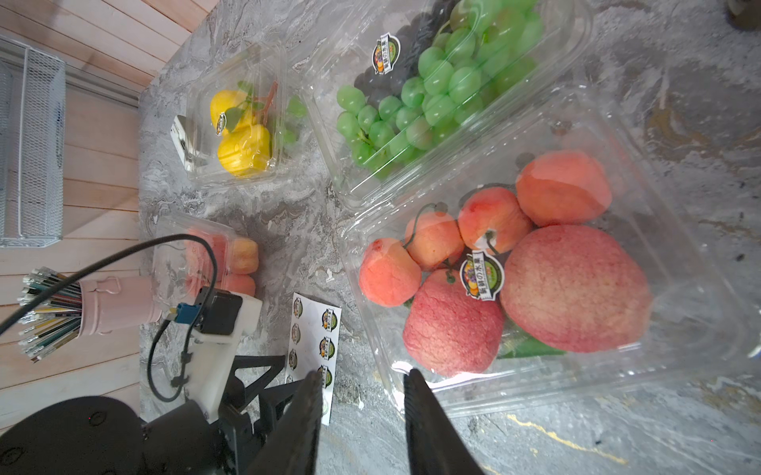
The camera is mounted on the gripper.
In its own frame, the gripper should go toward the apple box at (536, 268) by 3.3 inches right and 0.6 inches up.
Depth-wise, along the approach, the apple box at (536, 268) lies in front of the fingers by 2.0 inches.
